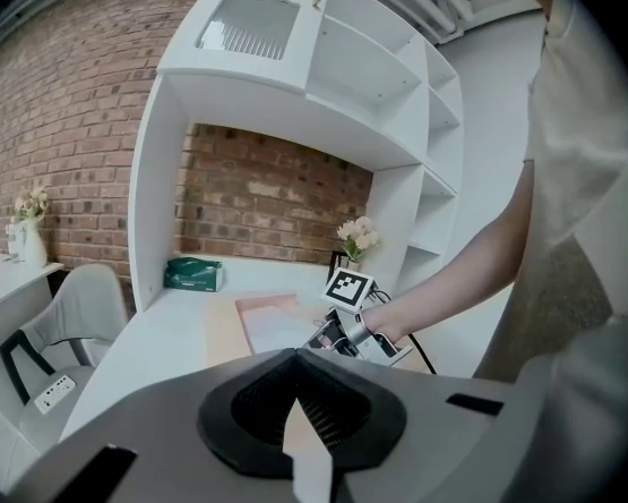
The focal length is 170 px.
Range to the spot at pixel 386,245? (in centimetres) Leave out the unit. 58.7
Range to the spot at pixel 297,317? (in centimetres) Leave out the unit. 41.9
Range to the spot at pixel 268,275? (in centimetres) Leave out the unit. 59.3
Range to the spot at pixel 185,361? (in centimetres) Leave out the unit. 19.5
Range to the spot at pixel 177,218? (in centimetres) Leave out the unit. 48.9
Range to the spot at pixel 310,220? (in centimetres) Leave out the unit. 70.1
